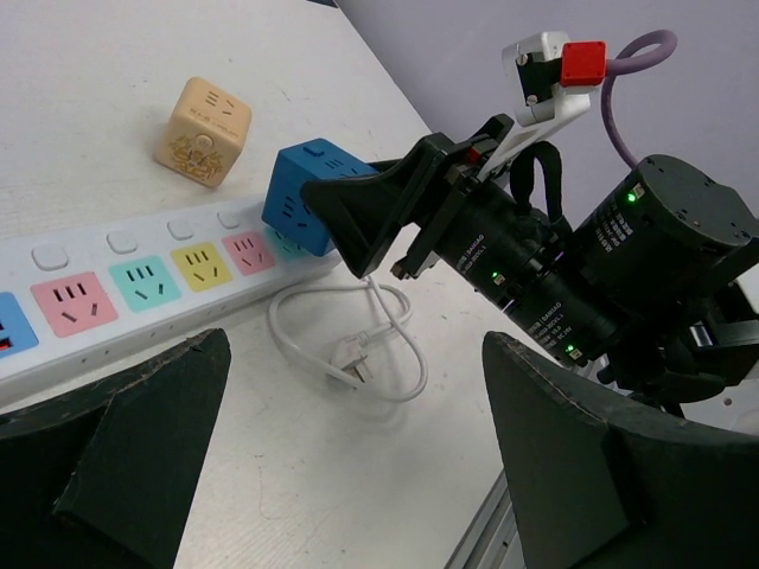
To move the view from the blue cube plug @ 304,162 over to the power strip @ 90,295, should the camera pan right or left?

left

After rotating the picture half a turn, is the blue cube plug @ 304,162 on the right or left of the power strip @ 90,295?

left

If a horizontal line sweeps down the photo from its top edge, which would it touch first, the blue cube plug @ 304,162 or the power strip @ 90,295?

the blue cube plug

